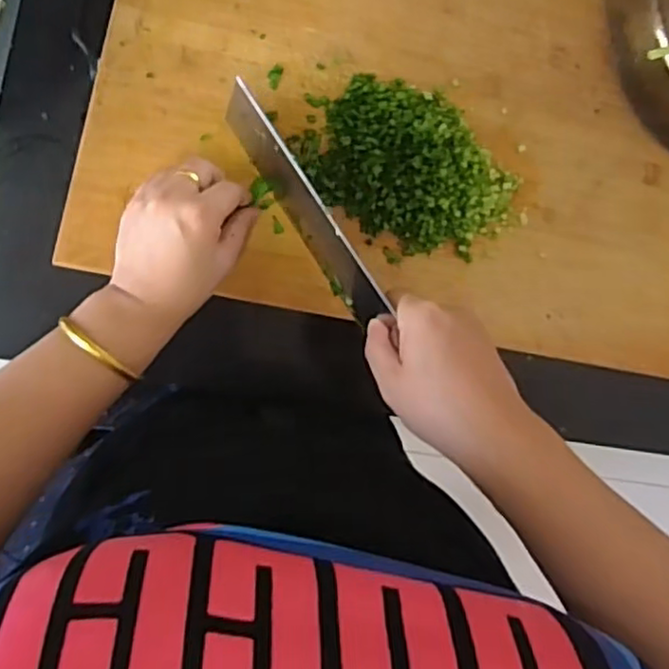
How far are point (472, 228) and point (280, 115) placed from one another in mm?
164

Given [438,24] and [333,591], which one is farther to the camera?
[438,24]

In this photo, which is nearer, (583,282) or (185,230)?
(185,230)

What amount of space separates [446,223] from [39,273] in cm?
28.7

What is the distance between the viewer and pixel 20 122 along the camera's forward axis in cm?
41.6

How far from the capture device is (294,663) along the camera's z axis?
20.1 centimetres

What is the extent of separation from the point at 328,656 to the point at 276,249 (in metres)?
0.294

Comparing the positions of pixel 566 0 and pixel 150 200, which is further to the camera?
pixel 566 0

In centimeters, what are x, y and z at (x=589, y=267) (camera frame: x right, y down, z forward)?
(19.9, -6.0, 52.0)

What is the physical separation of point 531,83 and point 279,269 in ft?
0.809

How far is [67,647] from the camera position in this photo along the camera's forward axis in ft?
0.626

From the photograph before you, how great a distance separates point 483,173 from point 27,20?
0.346 m

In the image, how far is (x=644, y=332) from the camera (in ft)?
1.775

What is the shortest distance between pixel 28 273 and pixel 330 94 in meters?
0.244

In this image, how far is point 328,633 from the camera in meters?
0.211

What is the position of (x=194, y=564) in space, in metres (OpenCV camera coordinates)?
(-0.045, 0.067, 0.221)

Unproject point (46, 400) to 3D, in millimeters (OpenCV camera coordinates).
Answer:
(-147, 29, 335)

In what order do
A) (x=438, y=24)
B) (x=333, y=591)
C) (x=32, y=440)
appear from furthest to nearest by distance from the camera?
1. (x=438, y=24)
2. (x=32, y=440)
3. (x=333, y=591)

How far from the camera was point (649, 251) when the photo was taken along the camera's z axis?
0.532 m

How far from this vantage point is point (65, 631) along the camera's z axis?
0.195 meters

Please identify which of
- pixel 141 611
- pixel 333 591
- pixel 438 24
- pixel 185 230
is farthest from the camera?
pixel 438 24

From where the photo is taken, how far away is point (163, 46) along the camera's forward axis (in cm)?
41.7

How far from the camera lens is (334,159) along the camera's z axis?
44.6 cm
